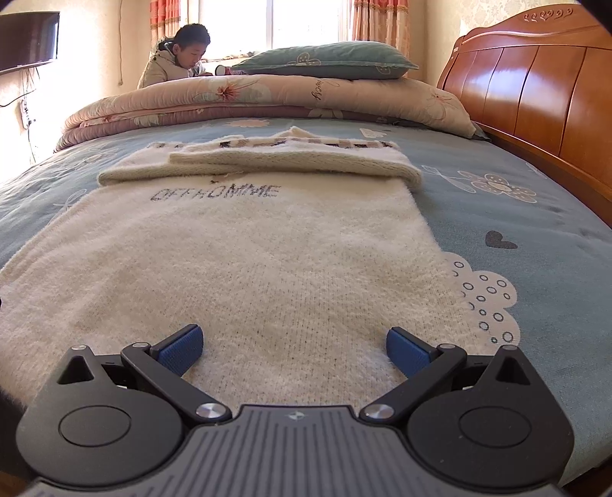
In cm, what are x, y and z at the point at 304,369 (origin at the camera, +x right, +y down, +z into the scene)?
(0.4, 5.1, 13.2)

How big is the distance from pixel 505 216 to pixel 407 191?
5.78 inches

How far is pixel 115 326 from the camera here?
0.488 feet

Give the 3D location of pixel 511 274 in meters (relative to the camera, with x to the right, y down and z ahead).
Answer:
(0.188, 0.009, 0.198)

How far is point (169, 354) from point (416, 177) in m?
0.327

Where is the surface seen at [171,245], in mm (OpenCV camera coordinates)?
(-101, -15, 217)

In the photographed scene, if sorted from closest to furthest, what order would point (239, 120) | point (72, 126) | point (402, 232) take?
point (402, 232) < point (239, 120) < point (72, 126)

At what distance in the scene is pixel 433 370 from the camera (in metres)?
0.074

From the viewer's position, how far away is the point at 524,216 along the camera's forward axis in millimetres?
294

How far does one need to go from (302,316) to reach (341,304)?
2.4cm

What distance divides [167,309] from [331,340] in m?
0.100

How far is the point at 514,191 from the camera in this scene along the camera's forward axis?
381 millimetres

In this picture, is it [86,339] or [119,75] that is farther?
[119,75]

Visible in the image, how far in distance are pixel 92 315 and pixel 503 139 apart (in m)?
1.135

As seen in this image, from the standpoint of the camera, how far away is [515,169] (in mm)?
521

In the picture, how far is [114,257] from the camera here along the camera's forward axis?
20.4 centimetres

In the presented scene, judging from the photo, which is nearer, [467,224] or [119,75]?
[467,224]

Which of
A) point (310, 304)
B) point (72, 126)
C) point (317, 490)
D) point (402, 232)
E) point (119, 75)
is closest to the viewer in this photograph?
point (317, 490)

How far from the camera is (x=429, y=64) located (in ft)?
5.726

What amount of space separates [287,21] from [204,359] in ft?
9.189

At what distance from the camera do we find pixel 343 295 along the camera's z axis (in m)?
0.170

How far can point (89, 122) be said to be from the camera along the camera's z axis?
3.181ft

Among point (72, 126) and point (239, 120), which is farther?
point (72, 126)
